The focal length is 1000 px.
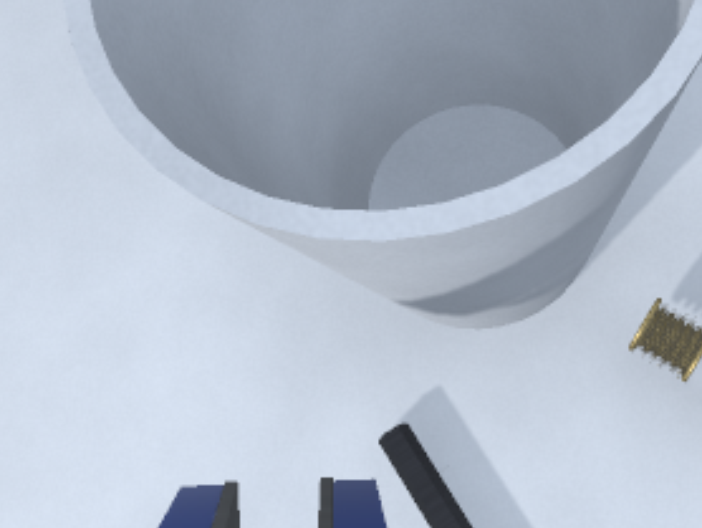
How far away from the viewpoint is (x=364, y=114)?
0.651 feet

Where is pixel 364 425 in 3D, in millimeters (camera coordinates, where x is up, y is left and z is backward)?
(-33, -3, -207)

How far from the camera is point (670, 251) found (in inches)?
7.98

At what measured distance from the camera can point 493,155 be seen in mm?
211

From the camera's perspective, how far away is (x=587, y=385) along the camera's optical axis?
200 millimetres

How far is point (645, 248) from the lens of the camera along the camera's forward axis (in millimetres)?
204

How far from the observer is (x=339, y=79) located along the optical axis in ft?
0.602

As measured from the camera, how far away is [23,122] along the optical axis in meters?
0.241

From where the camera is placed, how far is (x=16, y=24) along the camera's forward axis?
0.248m

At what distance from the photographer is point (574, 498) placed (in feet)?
0.642
